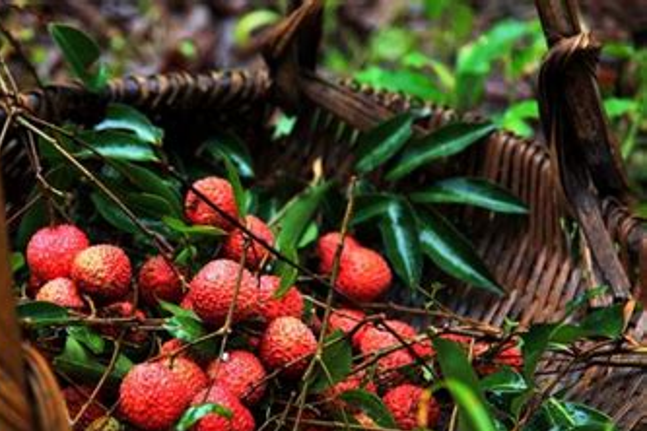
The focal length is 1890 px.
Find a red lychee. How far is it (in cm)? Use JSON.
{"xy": [222, 292], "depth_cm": 82.7}
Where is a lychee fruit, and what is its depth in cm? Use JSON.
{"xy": [158, 393], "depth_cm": 78.9}
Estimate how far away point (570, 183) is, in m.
0.897
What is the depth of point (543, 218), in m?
0.940
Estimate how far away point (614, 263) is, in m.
0.873
